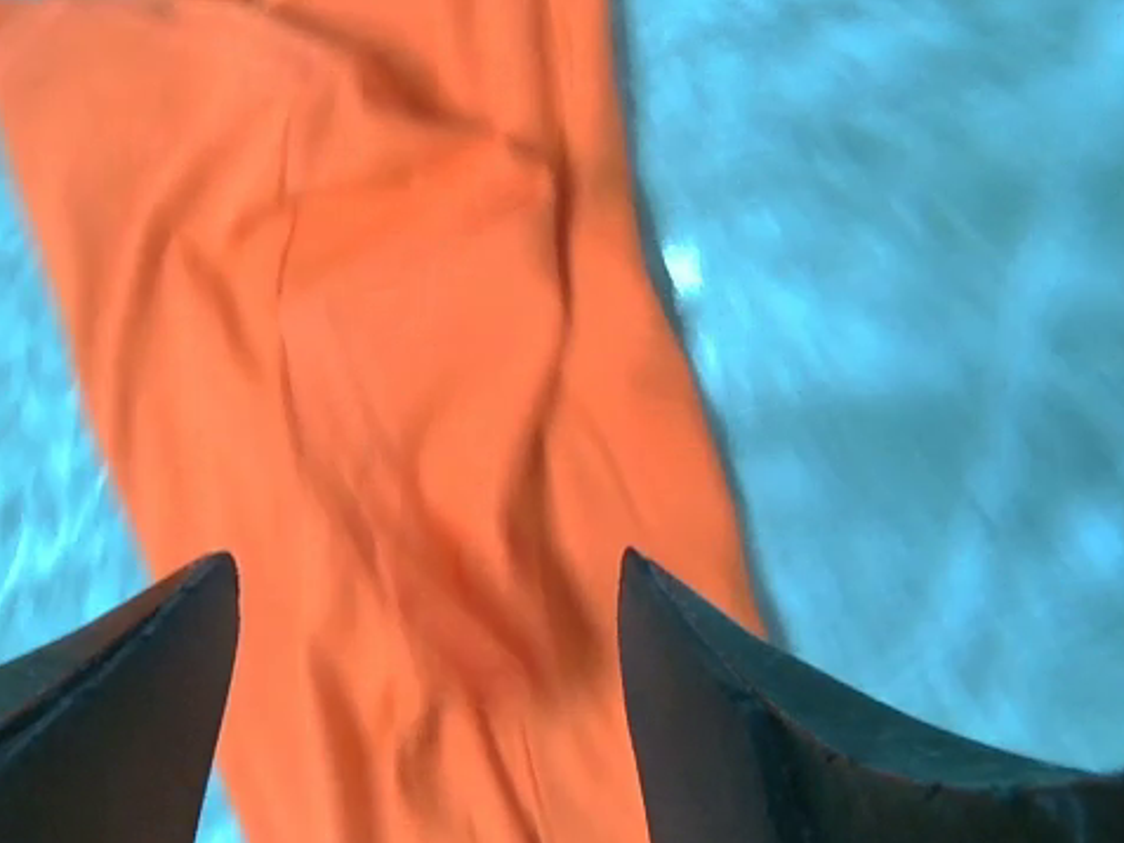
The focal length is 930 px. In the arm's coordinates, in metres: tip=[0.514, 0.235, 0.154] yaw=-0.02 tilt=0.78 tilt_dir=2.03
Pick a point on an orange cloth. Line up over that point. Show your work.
Orange cloth: at (321, 166)
Spot straight below the gripper: (628, 448)
Gap right in the picture ~ -0.093 m
Gap up in the picture ~ 0.079 m
Picture right, in the arm's axes = (cos(yaw), sin(yaw)) = (cos(-0.02), sin(-0.02)) = (1.000, -0.020)
Picture up, in the arm's axes = (-sin(yaw), cos(yaw)) = (0.020, 1.000)
Move = gap right * picture right + gap up * picture up = -0.093 * (1.000, -0.020) + 0.079 * (0.020, 1.000) = (-0.091, 0.081) m
New position = tip + move = (0.514, 0.235) + (-0.091, 0.081) = (0.423, 0.316) m
Distance to move = sqrt((-0.091)**2 + 0.081**2) = 0.122 m
Already lined up (within 0.02 m)? 0.122 >= 0.02, so no
